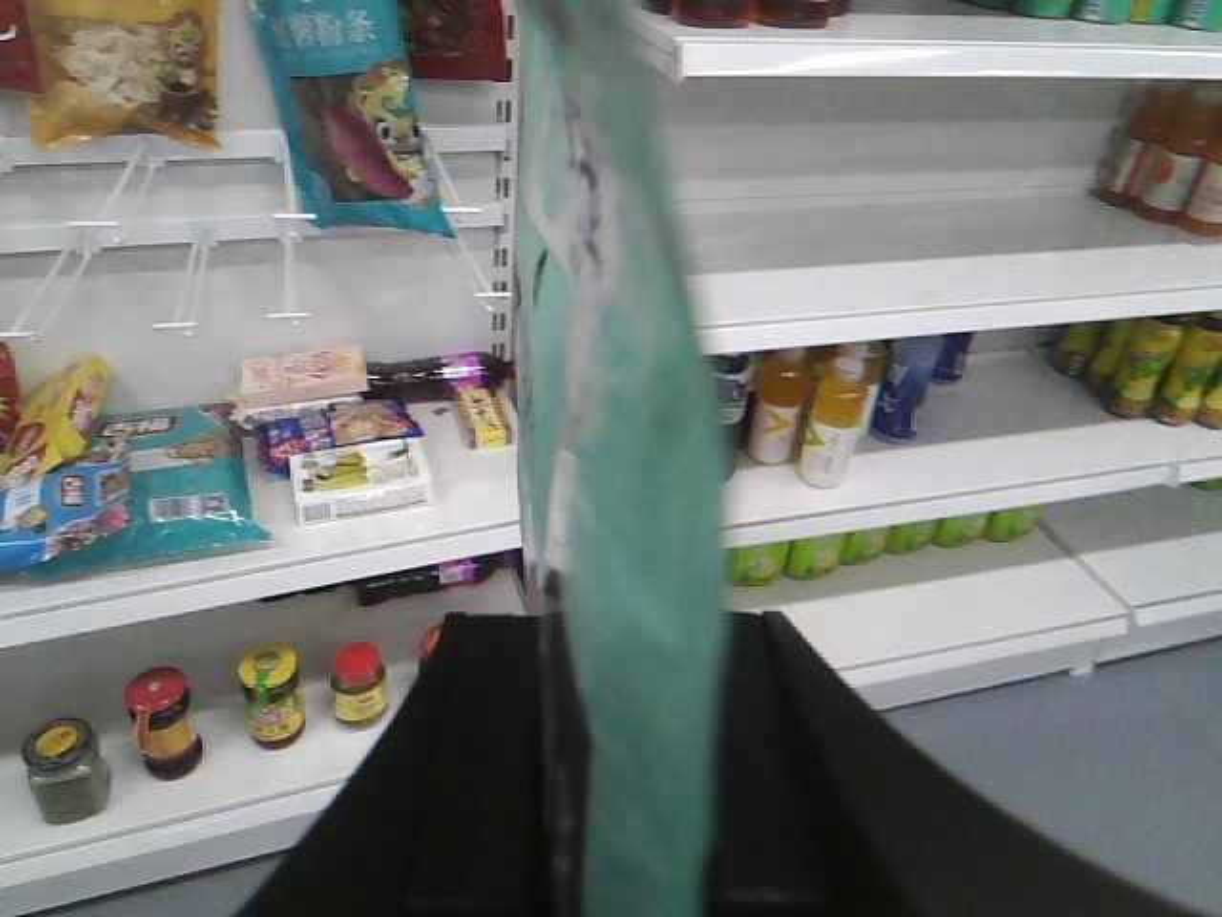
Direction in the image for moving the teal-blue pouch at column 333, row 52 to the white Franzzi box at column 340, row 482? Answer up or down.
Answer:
down
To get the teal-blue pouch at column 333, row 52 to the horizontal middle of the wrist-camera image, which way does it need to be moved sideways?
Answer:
right
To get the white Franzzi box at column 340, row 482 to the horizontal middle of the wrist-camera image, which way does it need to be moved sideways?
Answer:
right
